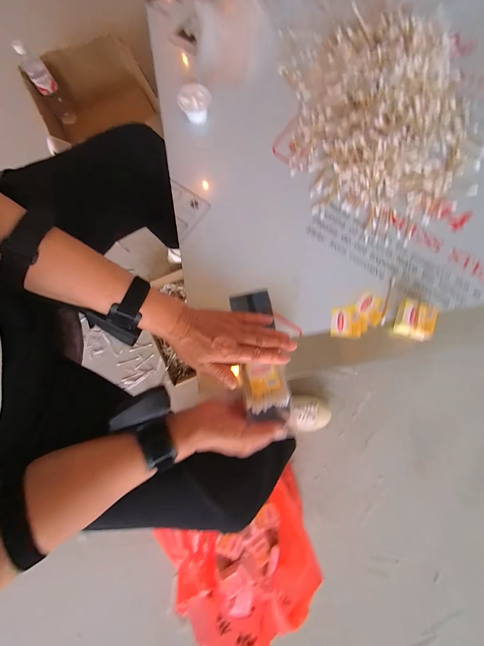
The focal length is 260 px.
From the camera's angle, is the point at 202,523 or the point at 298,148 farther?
the point at 298,148

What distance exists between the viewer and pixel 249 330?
358 millimetres

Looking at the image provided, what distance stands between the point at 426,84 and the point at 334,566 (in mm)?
1034

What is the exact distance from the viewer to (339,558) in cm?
68.3

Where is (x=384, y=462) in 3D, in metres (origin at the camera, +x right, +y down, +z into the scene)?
(0.413, 0.403, 0.761)

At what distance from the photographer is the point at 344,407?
0.798 metres

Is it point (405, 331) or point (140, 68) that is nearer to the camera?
point (405, 331)

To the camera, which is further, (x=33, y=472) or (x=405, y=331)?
(x=405, y=331)

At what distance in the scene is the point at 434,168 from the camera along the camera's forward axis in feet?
1.350

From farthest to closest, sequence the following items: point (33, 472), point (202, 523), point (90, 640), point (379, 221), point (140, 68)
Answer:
1. point (140, 68)
2. point (90, 640)
3. point (379, 221)
4. point (202, 523)
5. point (33, 472)

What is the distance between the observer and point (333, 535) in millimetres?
706

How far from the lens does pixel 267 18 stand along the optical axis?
18.37 inches

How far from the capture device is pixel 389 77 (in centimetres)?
39.6

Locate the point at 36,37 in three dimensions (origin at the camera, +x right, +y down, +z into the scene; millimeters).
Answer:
(-707, -981, 904)

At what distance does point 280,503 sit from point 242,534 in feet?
0.521

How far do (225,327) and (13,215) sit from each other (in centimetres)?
24.2

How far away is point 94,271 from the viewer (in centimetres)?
29.4

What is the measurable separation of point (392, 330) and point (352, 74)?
1.380ft

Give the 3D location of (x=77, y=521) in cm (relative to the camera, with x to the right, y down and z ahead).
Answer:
(-16.1, 19.4, 25.8)

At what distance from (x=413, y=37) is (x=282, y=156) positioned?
9.30 inches

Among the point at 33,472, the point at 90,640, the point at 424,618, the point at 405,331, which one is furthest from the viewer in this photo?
the point at 424,618

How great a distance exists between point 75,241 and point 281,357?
0.901 feet

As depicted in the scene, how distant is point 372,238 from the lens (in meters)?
0.408
